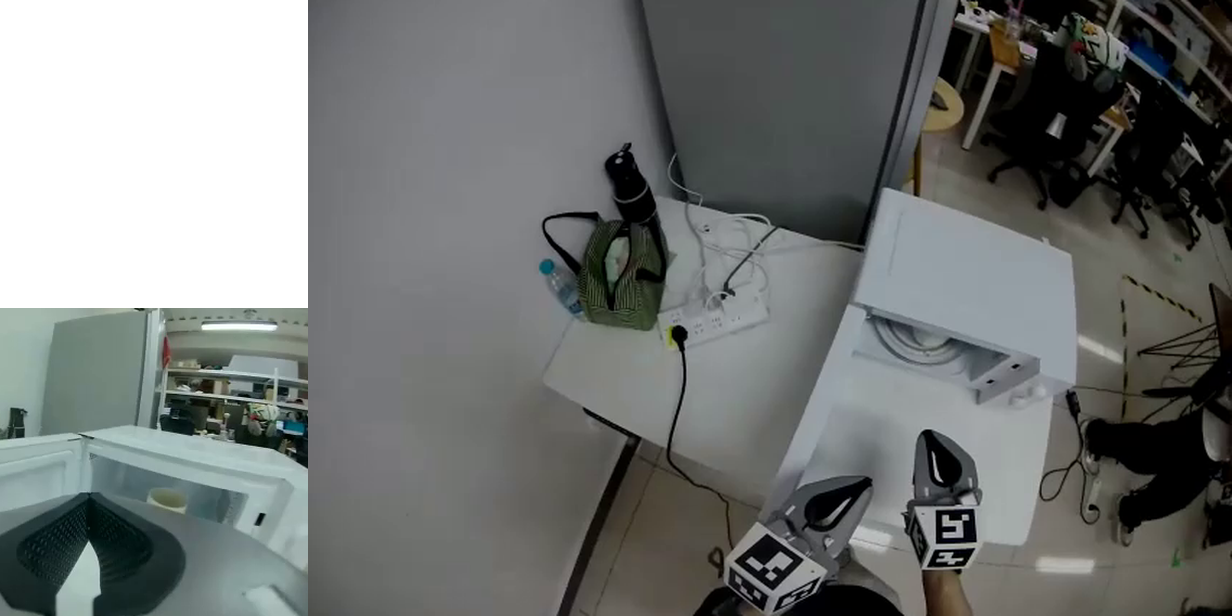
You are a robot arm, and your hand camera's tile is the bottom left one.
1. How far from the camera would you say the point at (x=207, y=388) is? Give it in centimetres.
333.3 cm.
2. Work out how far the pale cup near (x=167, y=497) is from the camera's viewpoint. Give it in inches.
Around 16.8 in.
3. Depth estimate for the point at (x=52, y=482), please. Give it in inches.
That's 10.3 in.
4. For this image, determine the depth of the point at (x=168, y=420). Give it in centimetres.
226.1 cm or so.
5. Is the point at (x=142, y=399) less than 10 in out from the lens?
Nope.
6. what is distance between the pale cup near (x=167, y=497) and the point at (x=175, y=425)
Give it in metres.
About 1.917 m.
